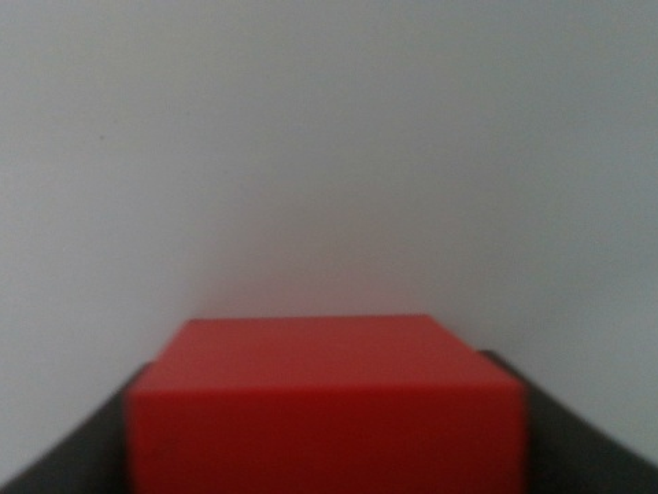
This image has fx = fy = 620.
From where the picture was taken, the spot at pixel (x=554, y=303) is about 0.143 meters away.
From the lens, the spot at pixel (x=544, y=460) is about 0.083 meters away.
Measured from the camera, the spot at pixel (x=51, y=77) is 0.136 meters away.
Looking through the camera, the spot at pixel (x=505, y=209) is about 0.142 meters away.
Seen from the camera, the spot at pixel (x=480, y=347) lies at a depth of 0.141 meters.
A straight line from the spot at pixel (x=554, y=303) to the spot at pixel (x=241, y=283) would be 0.071 meters long.
